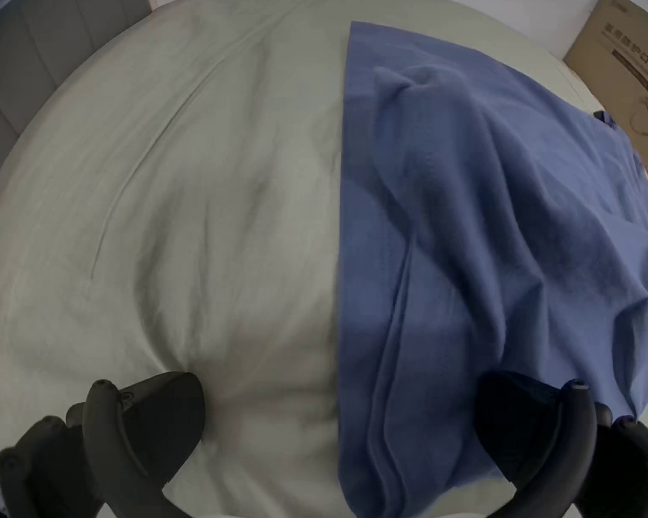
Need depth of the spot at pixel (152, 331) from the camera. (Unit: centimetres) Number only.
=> 7.4
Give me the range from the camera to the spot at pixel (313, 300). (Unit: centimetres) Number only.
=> 7.6
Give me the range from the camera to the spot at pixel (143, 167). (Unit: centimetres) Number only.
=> 9.4
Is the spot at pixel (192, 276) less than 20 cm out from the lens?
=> yes
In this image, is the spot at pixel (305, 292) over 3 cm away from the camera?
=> yes
